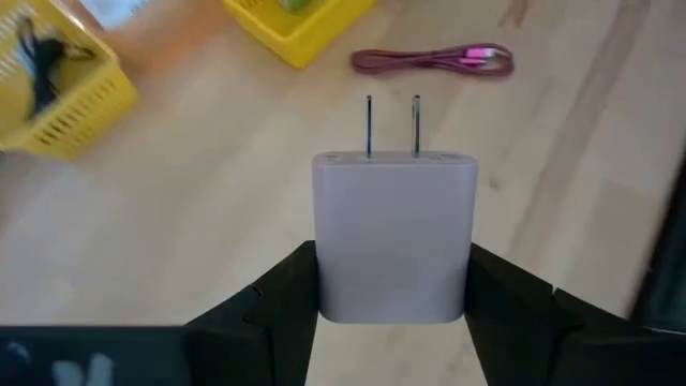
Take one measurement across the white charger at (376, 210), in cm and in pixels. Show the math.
True size ≈ 3.8 cm
Edge pixels: (314, 210), (473, 210)
Size in the image = 473 - 314 = 159 px
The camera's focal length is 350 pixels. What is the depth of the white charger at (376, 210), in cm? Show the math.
Distance = focal length * true size / size in the image = 350 * 3.8 / 159 = 8.4 cm
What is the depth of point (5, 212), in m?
0.291
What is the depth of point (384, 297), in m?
0.086
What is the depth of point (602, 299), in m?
0.254
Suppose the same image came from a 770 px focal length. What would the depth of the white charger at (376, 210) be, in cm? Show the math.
Distance = focal length * true size / size in the image = 770 * 3.8 / 159 = 18.4 cm
